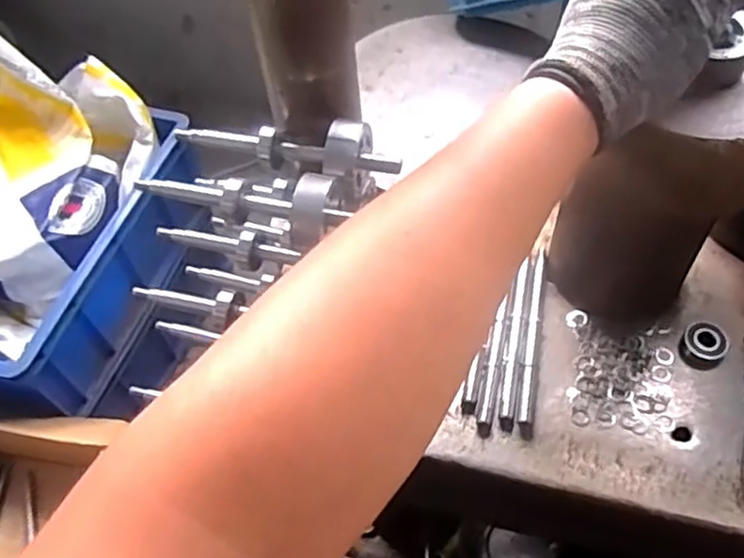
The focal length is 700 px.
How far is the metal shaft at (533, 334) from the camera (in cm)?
55.2
